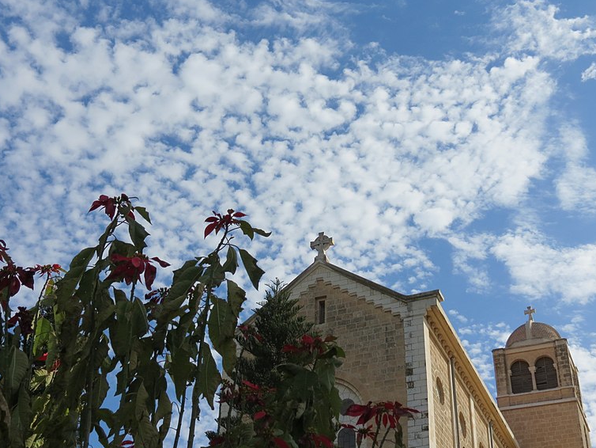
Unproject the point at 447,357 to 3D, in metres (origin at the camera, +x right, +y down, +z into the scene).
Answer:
(4.71, 4.22, 25.19)

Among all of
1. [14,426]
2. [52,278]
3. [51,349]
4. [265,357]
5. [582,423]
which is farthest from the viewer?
[582,423]

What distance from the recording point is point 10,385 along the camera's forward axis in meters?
4.97

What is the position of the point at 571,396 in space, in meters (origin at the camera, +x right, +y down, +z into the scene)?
(14.02, 8.80, 40.71)

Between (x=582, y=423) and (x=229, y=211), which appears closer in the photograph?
(x=229, y=211)

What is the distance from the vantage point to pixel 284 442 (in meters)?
5.33

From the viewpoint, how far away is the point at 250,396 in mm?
6793

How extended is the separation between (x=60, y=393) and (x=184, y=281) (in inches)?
44.1

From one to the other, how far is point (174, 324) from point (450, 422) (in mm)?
19938

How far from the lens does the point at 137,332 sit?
5.10m

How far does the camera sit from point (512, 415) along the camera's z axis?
41284 millimetres

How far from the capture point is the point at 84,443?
16.2 feet

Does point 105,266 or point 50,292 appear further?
point 50,292

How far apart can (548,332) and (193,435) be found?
4221 centimetres

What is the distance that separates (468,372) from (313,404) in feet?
72.6

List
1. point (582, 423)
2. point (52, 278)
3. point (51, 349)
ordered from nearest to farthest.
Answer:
point (51, 349) < point (52, 278) < point (582, 423)

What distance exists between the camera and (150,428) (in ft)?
16.1

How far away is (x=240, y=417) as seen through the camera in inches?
270

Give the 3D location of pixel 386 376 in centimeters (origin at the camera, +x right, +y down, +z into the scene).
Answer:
(253, 433, 2262)

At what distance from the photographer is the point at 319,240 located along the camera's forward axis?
87.8ft

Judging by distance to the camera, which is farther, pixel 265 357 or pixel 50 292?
pixel 265 357

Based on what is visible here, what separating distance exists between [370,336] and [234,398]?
16658 mm

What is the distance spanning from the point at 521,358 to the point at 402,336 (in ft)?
75.5
